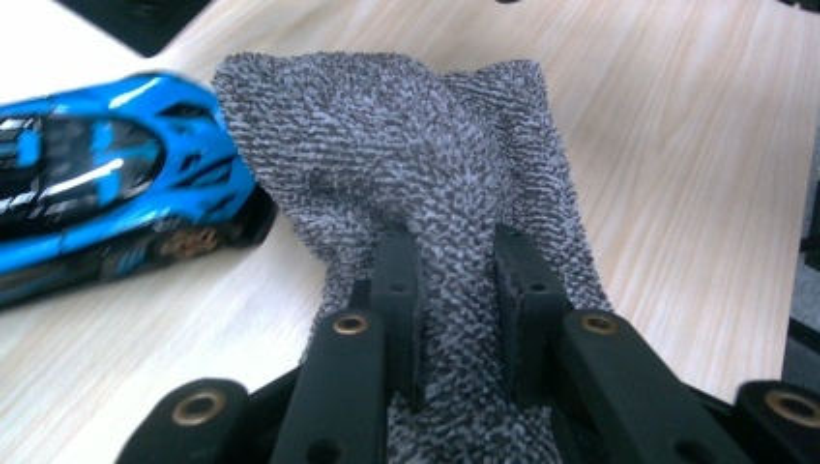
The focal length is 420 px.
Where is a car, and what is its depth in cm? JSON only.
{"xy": [132, 192], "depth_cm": 13.1}
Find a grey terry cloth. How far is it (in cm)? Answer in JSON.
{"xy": [383, 144], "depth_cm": 8.7}
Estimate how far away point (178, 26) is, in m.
0.110
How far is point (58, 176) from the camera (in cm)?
12.7
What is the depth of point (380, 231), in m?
0.089
